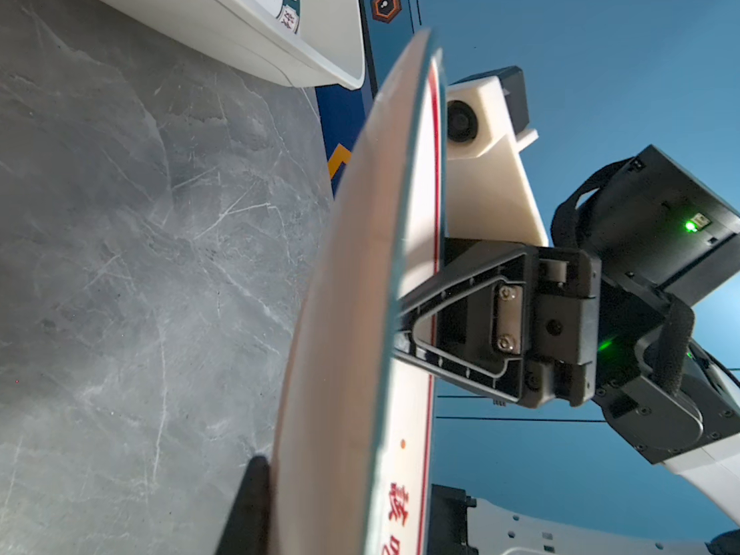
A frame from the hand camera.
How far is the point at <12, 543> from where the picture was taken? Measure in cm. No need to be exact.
18 centimeters
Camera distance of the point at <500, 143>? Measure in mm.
221 millimeters
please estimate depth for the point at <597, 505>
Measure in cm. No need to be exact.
79 centimeters
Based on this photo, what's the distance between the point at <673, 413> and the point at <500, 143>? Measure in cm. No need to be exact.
18 centimeters
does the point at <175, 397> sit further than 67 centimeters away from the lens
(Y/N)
N
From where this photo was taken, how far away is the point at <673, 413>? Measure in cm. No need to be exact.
29 centimeters
